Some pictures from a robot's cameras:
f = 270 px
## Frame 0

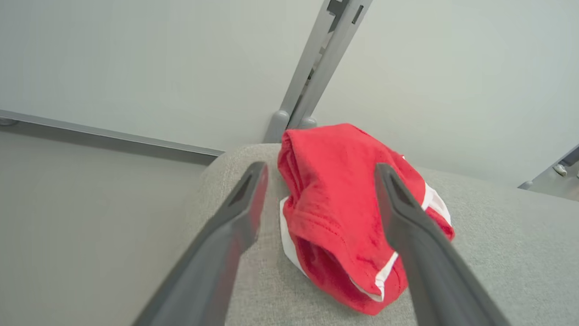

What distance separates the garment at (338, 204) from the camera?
Approx. 179 mm.
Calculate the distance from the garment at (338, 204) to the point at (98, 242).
Approx. 504 mm.
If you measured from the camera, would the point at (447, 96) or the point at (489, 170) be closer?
The point at (447, 96).
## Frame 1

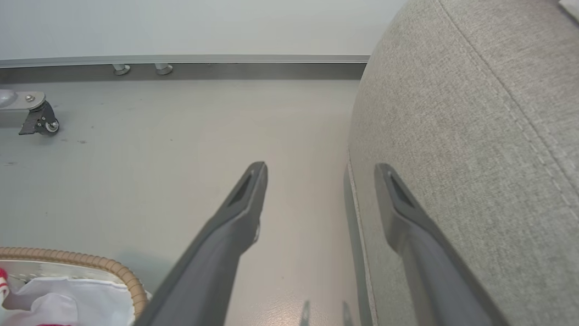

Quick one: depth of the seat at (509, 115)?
Approx. 122 mm.
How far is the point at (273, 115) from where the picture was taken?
Approx. 557 mm.
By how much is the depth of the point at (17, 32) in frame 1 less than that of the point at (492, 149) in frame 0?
259 mm.
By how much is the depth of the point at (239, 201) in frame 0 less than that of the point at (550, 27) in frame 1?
40 mm.
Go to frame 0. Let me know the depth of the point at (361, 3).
Approx. 458 mm.
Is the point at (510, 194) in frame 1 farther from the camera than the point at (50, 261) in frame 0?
No.
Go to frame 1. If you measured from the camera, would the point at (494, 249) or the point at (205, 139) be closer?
The point at (494, 249).
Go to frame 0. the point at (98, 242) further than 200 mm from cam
Yes.
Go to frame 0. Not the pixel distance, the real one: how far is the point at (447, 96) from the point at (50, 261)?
Approx. 852 mm.
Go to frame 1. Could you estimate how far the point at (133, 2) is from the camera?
Approx. 473 mm.
